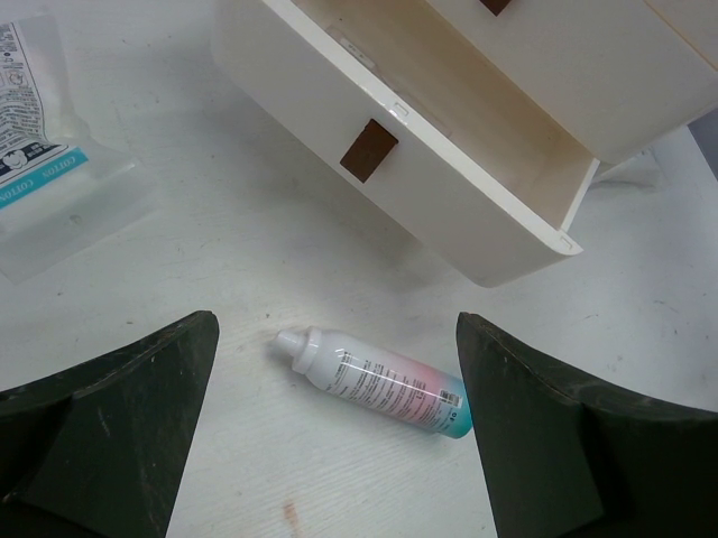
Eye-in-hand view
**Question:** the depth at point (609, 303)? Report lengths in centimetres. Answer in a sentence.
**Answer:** The z-distance from the camera to point (609, 303) is 46.6 centimetres.

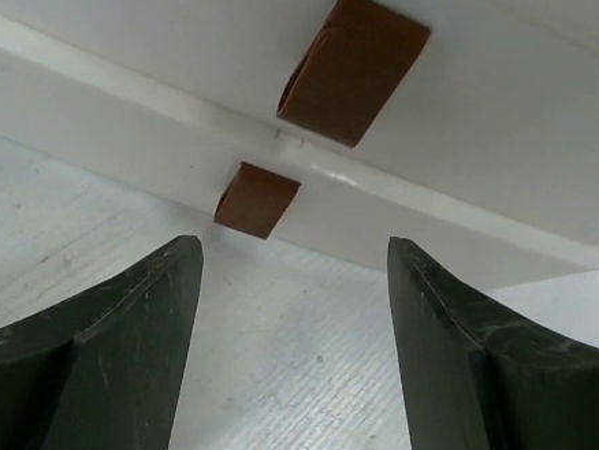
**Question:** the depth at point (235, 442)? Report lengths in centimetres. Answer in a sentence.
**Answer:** The z-distance from the camera to point (235, 442) is 20.8 centimetres.

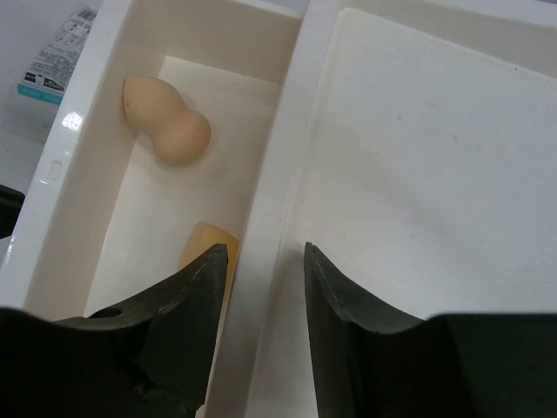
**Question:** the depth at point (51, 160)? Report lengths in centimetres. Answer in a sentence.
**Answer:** The z-distance from the camera to point (51, 160) is 15.5 centimetres.

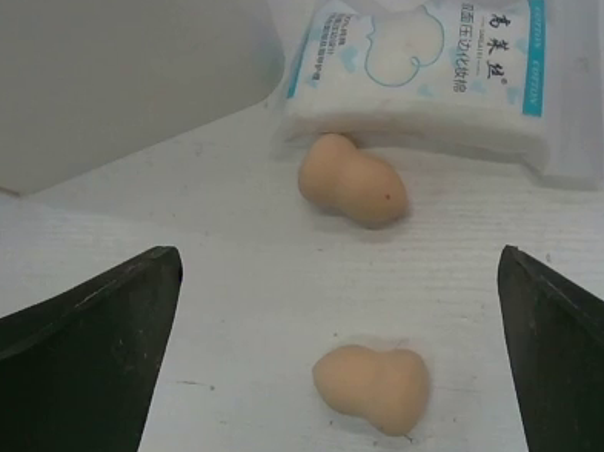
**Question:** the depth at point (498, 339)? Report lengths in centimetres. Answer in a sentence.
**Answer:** The z-distance from the camera to point (498, 339) is 29.2 centimetres.

